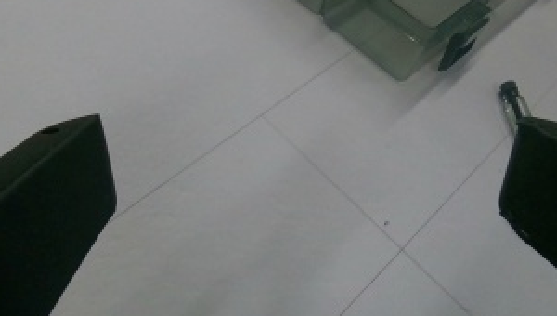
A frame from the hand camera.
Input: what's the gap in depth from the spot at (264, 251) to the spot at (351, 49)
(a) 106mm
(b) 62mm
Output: (b) 62mm
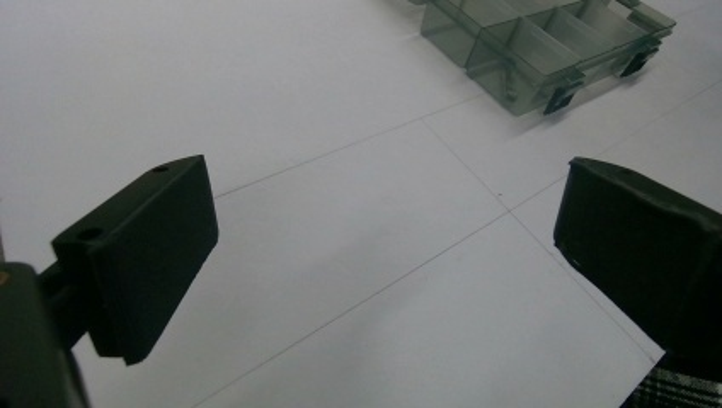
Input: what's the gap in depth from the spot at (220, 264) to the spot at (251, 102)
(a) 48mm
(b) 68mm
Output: (b) 68mm
